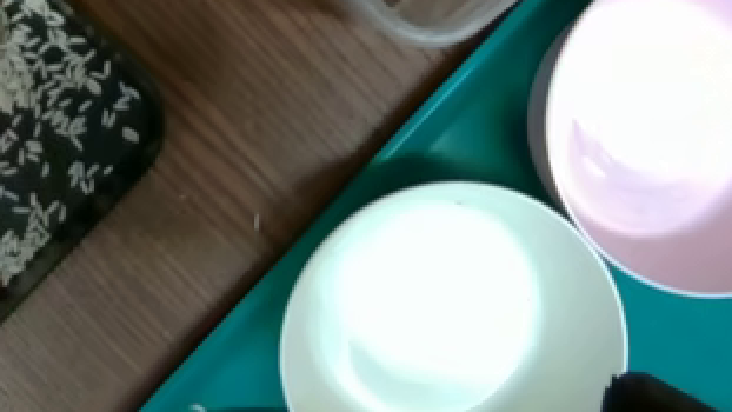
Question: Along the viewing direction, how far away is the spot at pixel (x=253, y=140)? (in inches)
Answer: 11.8 in

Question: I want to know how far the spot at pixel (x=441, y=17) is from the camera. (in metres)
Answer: 0.221 m

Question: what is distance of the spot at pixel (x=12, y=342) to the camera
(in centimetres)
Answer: 29.8 cm

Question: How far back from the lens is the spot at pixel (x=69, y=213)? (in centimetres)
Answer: 28.9 cm

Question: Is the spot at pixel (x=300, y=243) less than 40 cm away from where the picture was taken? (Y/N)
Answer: Y

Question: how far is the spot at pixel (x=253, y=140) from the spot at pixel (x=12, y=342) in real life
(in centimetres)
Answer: 12.8 cm

